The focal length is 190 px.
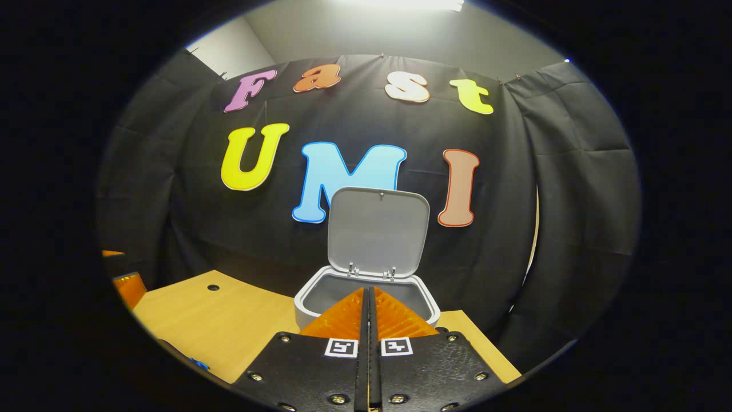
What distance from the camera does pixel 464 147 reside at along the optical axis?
1.791ft

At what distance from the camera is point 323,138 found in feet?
1.817

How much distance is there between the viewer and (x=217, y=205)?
0.567 meters

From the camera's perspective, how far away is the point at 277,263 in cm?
58.2

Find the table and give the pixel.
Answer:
[229,325]

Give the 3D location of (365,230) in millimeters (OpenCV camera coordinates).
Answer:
(-4, 40, 336)

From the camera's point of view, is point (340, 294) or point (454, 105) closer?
point (340, 294)

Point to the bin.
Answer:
(320, 297)

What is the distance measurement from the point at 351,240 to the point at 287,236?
0.336 m

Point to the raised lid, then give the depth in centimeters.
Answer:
(377, 232), 33.4 centimeters

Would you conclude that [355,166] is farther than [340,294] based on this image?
Yes

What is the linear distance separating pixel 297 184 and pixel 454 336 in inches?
23.29

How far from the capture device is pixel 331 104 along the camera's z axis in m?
0.560

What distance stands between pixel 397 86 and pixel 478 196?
0.581 metres

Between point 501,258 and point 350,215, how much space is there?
617mm

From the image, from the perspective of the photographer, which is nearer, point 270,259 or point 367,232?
point 367,232

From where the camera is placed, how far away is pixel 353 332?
78 millimetres

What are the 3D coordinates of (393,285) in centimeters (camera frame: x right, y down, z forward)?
(5.4, 17.3, 34.6)

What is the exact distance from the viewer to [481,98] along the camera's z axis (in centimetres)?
53.9

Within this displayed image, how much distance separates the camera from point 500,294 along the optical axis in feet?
1.699
